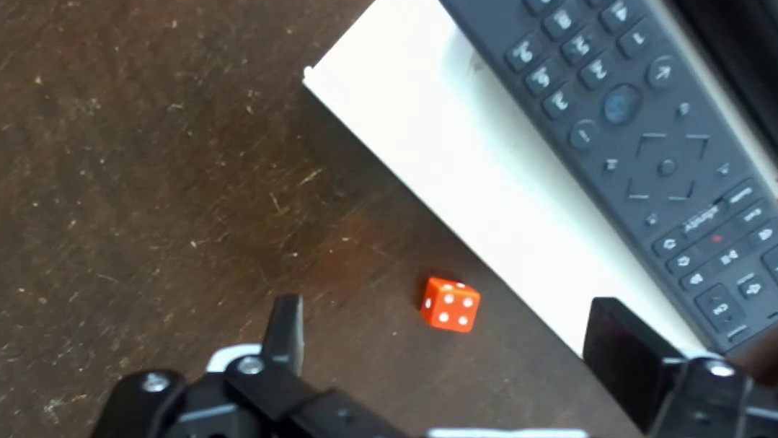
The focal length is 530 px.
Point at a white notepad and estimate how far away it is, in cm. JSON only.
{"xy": [417, 134], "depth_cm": 18.6}
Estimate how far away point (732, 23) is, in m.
0.165
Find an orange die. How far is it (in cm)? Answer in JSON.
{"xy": [451, 304], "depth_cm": 18.9}
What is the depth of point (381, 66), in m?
0.180
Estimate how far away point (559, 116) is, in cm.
16.3
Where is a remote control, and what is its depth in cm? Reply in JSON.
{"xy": [641, 155], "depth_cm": 16.8}
